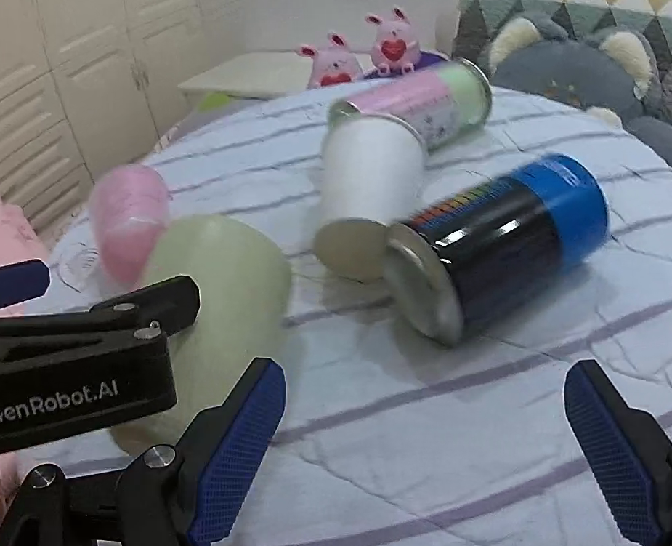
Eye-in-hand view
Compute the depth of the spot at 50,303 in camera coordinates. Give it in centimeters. 30 centimeters
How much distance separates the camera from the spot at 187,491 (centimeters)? 7 centimeters
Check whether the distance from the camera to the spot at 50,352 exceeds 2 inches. Yes
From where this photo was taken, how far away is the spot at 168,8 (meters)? 1.66 meters
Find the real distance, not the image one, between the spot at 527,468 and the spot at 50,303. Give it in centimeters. 33 centimeters
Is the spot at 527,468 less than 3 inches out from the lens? No
